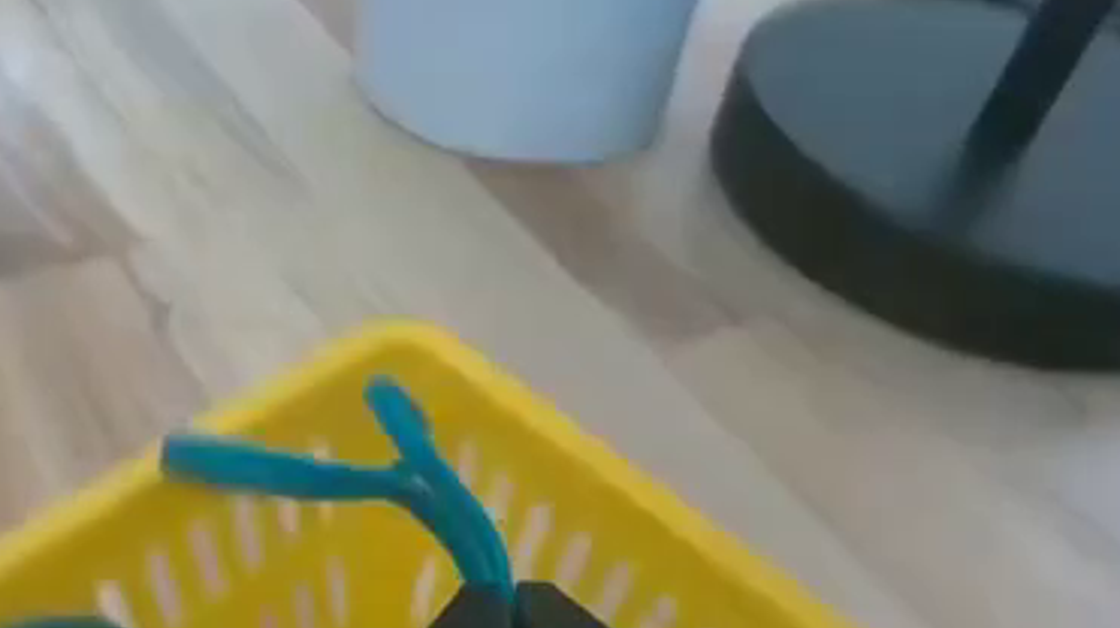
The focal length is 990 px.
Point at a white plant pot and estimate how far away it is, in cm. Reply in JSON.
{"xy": [526, 4], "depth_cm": 24.4}
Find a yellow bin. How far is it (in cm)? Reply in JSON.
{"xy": [285, 593], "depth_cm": 15.1}
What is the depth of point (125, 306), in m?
0.225
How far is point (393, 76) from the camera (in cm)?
27.8
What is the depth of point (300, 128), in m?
0.282
